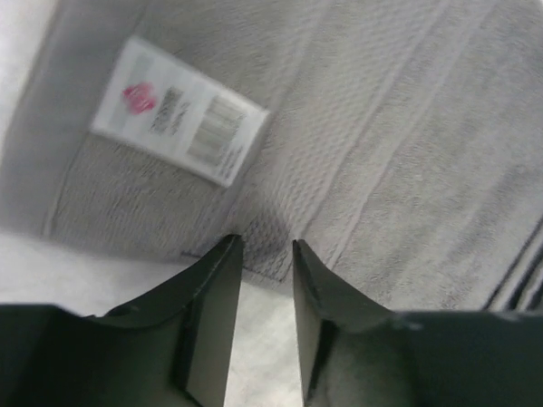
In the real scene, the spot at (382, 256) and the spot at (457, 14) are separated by 11.8 centimeters, point to point.
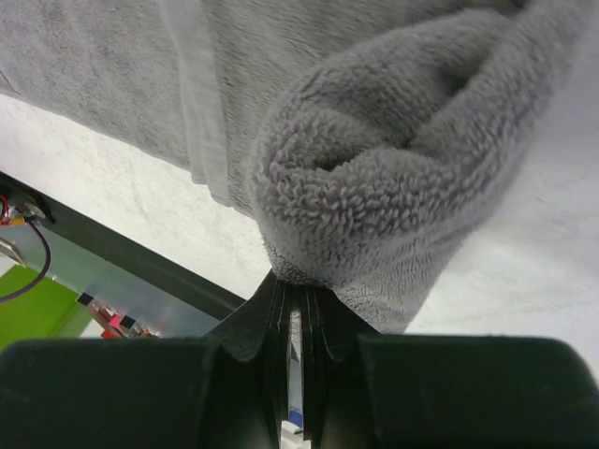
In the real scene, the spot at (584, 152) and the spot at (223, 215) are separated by 22.8 centimeters, point to point.
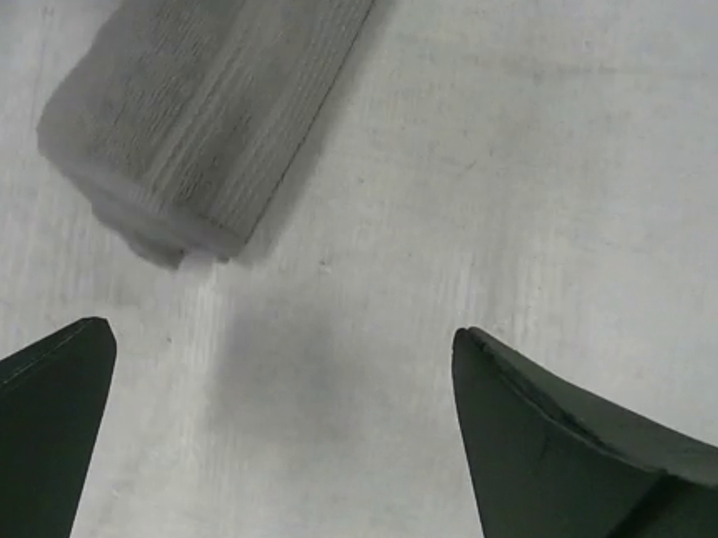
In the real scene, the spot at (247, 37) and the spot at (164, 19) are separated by 2.6 centimeters, point to point.
